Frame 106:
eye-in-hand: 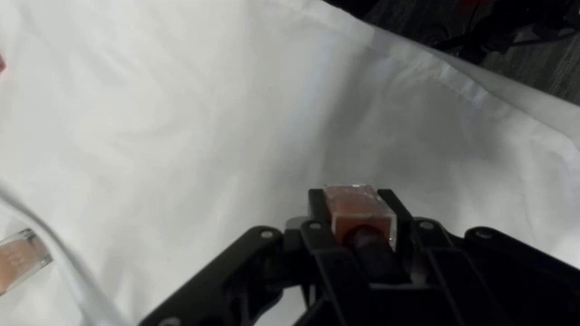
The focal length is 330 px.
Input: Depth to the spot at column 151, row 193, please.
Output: about 214 mm
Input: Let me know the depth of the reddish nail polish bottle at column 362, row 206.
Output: about 138 mm
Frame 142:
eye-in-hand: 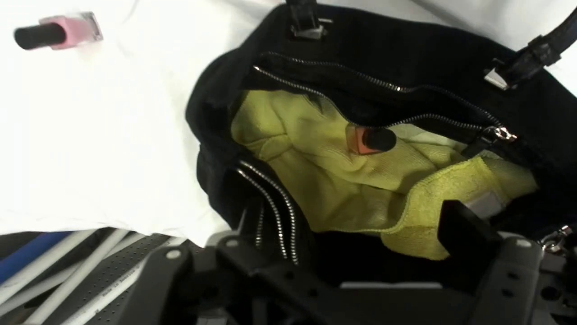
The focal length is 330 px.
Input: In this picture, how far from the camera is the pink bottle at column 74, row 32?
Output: about 296 mm
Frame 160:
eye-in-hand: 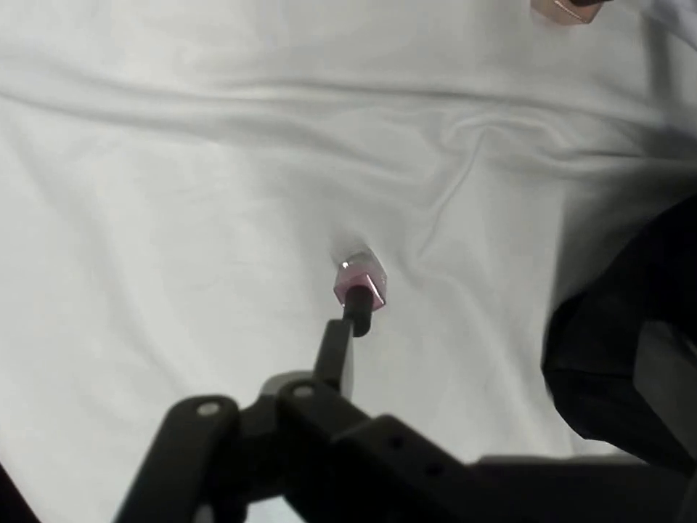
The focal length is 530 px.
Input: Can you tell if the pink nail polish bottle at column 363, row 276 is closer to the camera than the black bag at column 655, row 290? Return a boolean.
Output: false
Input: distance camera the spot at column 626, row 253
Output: about 314 mm
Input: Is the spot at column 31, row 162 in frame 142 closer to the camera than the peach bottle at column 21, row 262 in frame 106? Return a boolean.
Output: false
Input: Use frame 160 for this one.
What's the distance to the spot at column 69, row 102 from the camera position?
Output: about 349 mm
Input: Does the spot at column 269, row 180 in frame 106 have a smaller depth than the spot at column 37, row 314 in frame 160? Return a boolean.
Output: true
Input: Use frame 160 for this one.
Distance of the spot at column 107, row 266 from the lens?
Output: about 384 mm
